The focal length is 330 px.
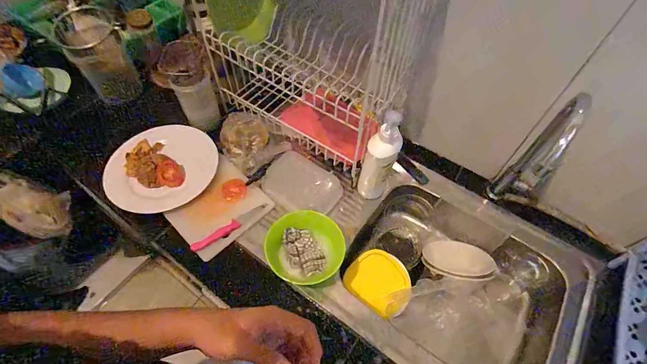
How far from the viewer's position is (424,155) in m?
0.780

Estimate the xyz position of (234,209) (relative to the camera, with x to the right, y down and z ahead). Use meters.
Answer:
(-0.203, 0.063, 0.743)

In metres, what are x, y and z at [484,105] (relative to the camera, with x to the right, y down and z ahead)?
(0.371, -0.176, 0.754)

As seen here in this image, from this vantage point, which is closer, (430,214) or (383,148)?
(383,148)

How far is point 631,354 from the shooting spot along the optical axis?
0.574 meters

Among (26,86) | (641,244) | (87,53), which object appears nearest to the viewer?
(641,244)

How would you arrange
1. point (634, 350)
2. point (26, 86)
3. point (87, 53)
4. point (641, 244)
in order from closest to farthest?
point (634, 350)
point (641, 244)
point (87, 53)
point (26, 86)

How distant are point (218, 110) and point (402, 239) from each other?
23.01 inches

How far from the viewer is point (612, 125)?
2.118ft

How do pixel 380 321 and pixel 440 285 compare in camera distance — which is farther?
pixel 440 285

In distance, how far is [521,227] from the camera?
0.761 metres

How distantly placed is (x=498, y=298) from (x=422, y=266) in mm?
170

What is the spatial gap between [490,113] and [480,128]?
0.042m

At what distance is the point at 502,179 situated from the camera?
2.467ft

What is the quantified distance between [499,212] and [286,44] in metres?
0.643

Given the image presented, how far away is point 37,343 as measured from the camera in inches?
13.83

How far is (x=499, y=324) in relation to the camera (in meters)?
0.719

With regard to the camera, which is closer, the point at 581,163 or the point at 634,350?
the point at 634,350

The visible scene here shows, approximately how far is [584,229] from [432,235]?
1.030 feet

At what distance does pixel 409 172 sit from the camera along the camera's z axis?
2.646 ft

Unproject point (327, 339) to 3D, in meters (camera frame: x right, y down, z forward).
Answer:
(0.007, 0.295, 0.611)

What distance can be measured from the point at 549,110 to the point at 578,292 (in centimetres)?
38.7

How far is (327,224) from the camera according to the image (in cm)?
67.1
